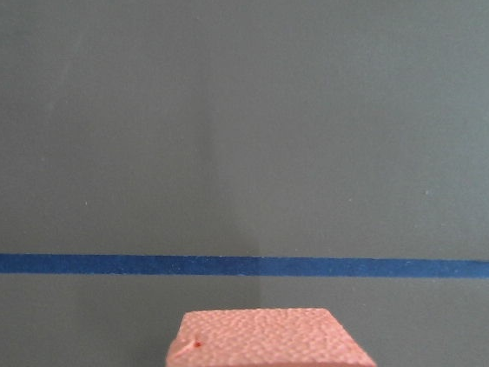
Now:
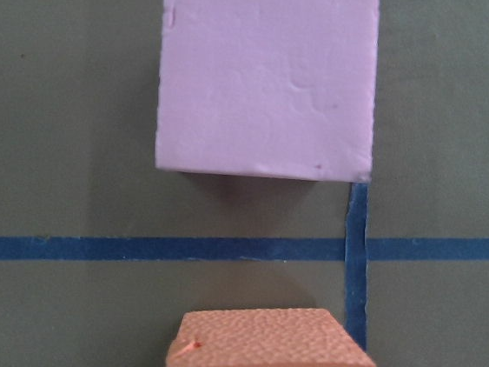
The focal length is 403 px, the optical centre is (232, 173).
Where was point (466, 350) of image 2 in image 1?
[2, 355]
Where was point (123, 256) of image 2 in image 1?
out of view
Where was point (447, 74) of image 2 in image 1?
[2, 111]
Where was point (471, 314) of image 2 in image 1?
[8, 322]
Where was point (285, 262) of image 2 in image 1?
out of view
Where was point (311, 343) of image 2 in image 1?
moved
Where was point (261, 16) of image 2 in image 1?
out of view
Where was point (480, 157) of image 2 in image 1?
[27, 182]
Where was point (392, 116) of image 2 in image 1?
out of view
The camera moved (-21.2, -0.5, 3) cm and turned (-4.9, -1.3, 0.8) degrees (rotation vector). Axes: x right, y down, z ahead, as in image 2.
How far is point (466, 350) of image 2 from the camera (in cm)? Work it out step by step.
In image 1: (2, 355)
Lens distortion: small
Corrected for the turn = (2, 355) rotated by (4.9, 1.3, -0.8) degrees = (24, 316)
Shift in x = 24 − 466 = -442 px
Pixels from centre = 24 − 232 = -208 px
Depth = (focal length × move right − pixels from centre × move ahead) ÷ shift = (403 × (-21.2) − (-208) × 3) ÷ (-442) = (-8543.6 − (-624)) ÷ (-442) = -7919.6 ÷ (-442) = 17.9 cm
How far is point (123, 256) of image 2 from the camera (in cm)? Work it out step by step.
In image 1: out of view, so can't triangulate
Depth ≈ 17.1 cm
